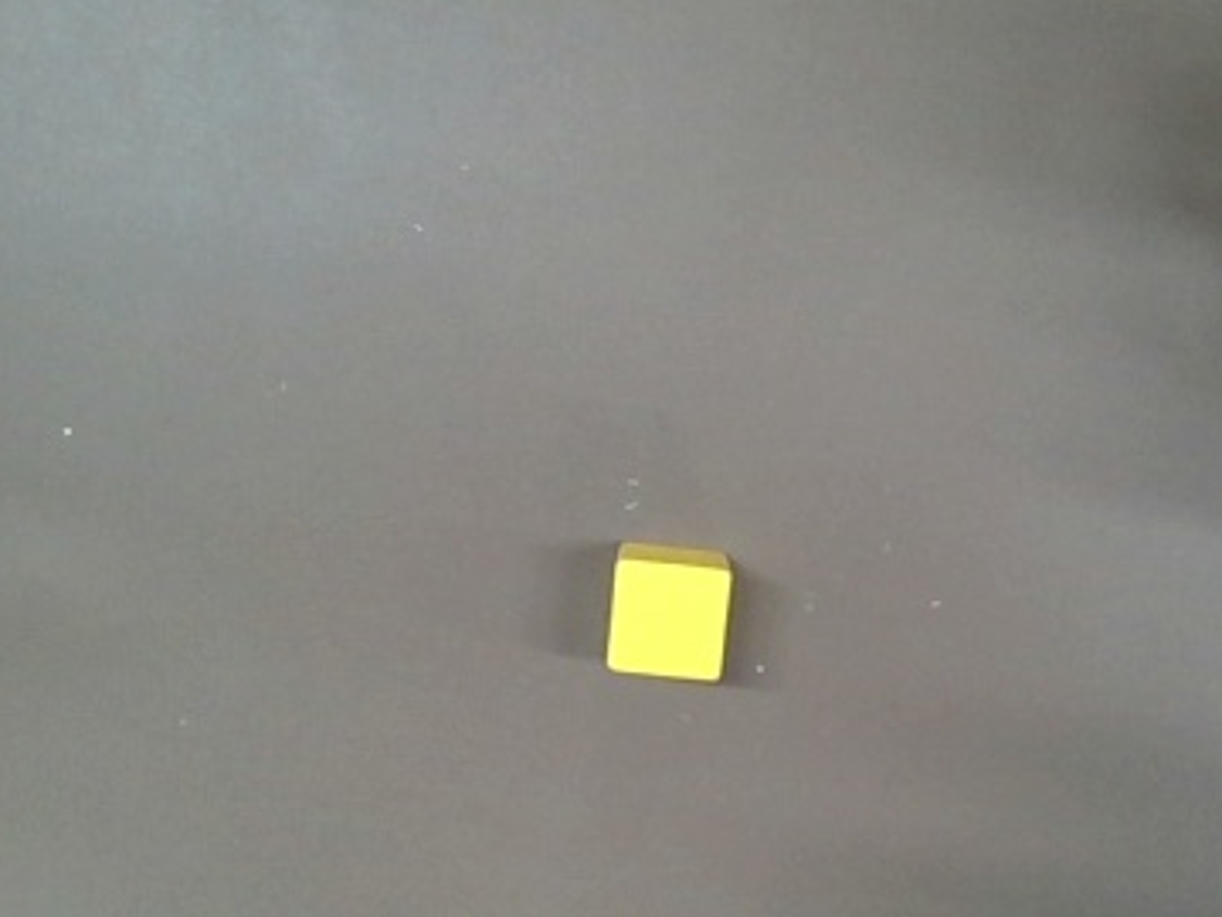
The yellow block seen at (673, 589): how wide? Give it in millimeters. It's about 50 millimeters across.
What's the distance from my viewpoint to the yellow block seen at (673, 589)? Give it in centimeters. Its depth is about 56.8 centimeters.
